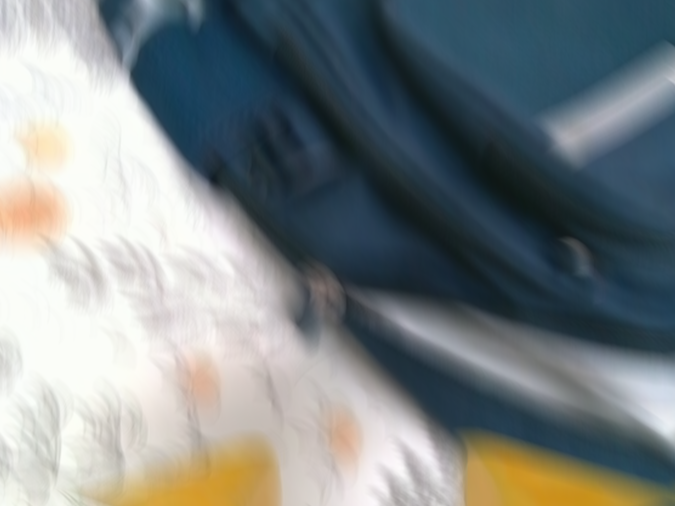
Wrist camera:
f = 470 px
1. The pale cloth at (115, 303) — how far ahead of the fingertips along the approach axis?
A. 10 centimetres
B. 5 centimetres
A
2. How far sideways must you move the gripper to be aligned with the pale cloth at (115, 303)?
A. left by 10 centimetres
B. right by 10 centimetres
A
